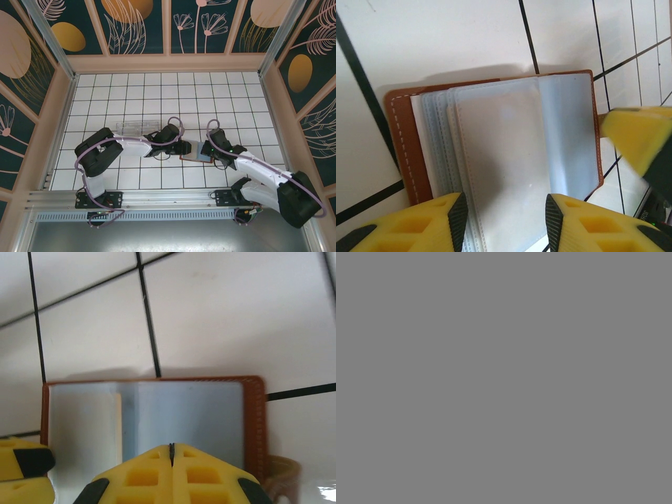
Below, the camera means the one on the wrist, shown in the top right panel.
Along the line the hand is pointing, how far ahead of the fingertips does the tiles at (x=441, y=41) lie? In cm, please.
3.6 centimeters
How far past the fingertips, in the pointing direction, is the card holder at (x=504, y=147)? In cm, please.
2.1 centimeters
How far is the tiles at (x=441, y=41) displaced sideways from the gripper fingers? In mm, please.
31 millimeters left
